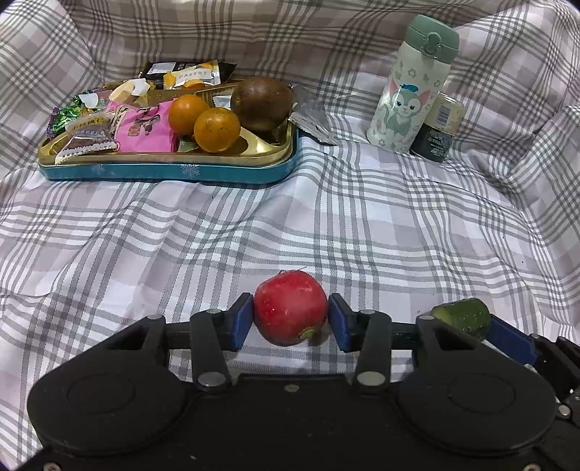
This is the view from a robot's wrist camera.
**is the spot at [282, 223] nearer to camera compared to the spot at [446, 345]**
nope

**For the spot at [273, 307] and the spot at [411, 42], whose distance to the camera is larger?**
the spot at [411, 42]

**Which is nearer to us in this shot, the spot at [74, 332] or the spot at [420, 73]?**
the spot at [74, 332]

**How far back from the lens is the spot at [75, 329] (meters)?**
0.126 metres

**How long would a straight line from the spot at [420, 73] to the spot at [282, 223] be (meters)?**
0.221 metres

